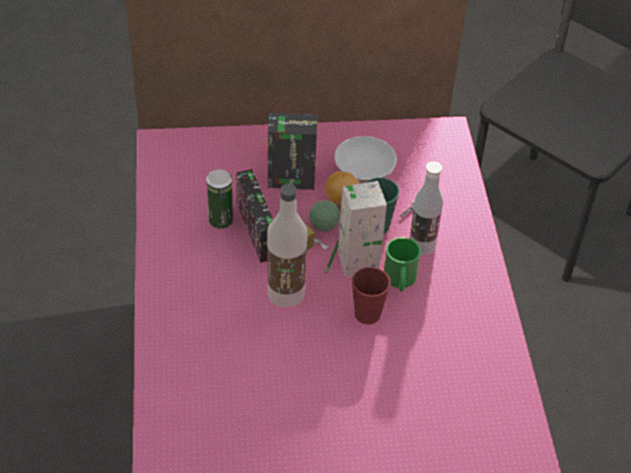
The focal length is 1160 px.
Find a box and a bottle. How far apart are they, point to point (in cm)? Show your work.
Box: at (253, 211), depth ≈ 238.3 cm
Bottle: at (287, 252), depth ≈ 221.6 cm
Gap in the image plane ≈ 11.1 cm
Depth gap = 238.3 − 221.6 = 16.7 cm
Distance = √(gap in the image plane² + depth gap²) = √(11.1² + 16.7²) = 20.1 cm
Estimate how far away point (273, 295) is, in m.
2.326
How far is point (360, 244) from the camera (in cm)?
233.1
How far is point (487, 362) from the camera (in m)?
2.264
